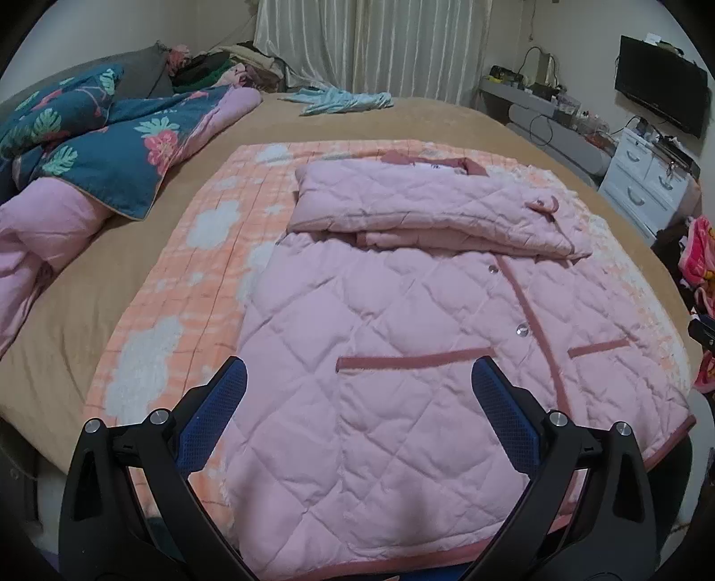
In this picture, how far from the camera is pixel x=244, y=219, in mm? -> Somewhere near 418 millimetres.
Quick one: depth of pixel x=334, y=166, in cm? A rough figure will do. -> Depth: 41 centimetres.
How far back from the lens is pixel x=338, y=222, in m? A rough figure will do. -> It's 0.33 metres away.
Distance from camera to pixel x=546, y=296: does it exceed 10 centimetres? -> yes
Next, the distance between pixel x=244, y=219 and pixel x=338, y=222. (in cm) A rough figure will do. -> Somewhere around 19 centimetres.
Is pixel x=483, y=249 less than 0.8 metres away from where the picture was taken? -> yes
